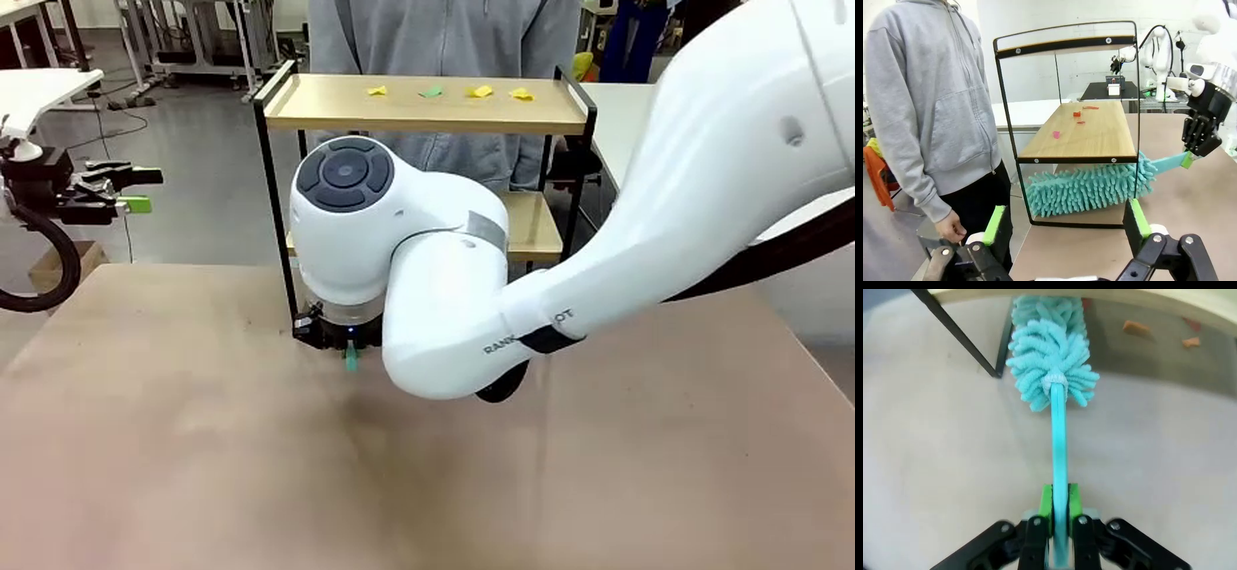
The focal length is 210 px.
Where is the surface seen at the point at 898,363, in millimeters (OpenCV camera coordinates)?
(-270, -126, 294)

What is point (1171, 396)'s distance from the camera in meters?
0.24

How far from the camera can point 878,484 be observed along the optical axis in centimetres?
27.3

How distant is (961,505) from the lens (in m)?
0.26

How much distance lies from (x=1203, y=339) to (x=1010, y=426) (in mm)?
324

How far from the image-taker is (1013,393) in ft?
0.87

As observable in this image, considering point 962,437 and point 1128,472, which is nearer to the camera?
point 1128,472

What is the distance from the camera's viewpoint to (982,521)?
9.84 inches

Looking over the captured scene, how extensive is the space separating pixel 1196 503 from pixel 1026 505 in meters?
0.23

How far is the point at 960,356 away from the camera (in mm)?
280

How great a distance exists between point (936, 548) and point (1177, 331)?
1.600ft

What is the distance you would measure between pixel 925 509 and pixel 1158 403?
357 millimetres

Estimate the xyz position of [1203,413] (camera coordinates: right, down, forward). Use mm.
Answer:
(215, -29, 236)

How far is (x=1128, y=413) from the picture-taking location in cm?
24.7

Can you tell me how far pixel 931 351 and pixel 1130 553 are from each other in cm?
36.0

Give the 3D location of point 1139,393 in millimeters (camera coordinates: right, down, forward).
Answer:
(116, -52, 249)

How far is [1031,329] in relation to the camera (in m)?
0.14

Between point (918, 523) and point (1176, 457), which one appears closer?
point (1176, 457)

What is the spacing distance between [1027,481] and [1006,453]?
0.137 feet

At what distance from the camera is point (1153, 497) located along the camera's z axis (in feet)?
0.76
